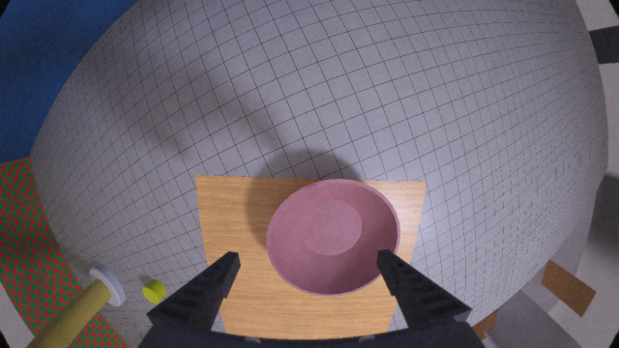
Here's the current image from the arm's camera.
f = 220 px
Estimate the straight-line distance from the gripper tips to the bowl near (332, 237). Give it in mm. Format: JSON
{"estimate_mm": 109}

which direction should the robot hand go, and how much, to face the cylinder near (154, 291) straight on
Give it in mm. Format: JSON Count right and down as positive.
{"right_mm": -221, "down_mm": 139}

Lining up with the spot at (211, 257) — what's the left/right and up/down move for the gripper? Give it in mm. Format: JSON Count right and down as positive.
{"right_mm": -117, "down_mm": 75}

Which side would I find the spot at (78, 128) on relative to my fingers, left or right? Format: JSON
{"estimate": "left"}

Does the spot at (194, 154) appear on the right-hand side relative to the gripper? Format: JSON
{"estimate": false}

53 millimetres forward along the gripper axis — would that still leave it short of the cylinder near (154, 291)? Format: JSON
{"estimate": true}

